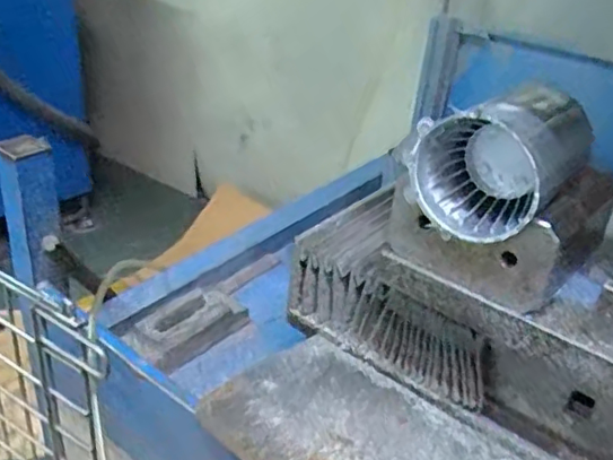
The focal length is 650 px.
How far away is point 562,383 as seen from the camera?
543 millimetres

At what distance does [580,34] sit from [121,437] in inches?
54.24

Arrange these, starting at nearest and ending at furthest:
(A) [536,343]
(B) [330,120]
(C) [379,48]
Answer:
(A) [536,343] → (C) [379,48] → (B) [330,120]

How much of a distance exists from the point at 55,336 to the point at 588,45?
4.652 ft

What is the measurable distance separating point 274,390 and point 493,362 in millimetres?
195

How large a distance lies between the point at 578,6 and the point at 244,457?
1.381m

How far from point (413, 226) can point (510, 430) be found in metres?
0.216

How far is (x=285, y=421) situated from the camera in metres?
0.539

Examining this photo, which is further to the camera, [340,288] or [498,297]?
[340,288]

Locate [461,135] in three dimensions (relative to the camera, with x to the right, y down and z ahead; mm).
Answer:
(117, -72, 495)

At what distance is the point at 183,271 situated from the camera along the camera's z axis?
91.5cm

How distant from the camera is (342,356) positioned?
2.128ft

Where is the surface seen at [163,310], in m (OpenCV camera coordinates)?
(-0.183, 0.102, 0.817)

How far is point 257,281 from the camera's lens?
0.960 m

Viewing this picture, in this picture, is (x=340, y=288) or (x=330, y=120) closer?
(x=340, y=288)

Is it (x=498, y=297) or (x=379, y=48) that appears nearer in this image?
(x=498, y=297)

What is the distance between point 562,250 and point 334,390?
248 millimetres

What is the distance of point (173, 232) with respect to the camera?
2.352m

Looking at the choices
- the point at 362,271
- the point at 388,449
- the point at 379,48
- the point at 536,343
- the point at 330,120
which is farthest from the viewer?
the point at 330,120

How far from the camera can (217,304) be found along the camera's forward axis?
831 mm

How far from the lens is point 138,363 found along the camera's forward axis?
0.601 m

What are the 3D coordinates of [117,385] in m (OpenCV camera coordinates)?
(-0.182, 0.150, 0.616)

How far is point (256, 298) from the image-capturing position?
0.938m
